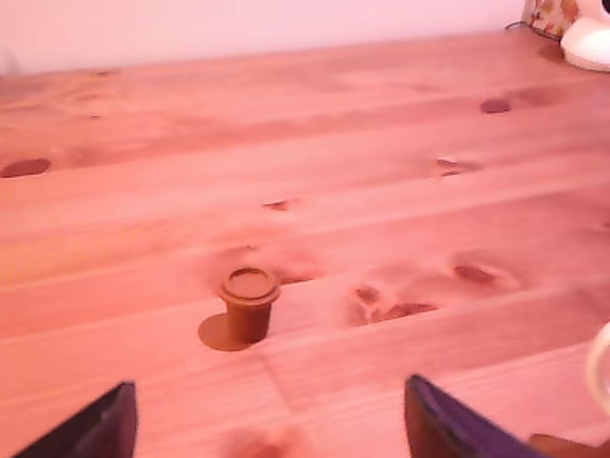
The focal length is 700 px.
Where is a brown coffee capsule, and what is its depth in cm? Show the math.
Pixel: (251, 290)
Opposite edges: (234, 340), (257, 267)
Span in the image = √((257 - 234)² + (340 - 267)²) = 77 px
True span ≈ 3.9 cm
Depth = focal length × true span / span in the image = 700 × 3.9 / 77 = 35.5 cm
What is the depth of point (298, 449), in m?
0.297
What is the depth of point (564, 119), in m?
0.603
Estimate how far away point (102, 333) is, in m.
0.361
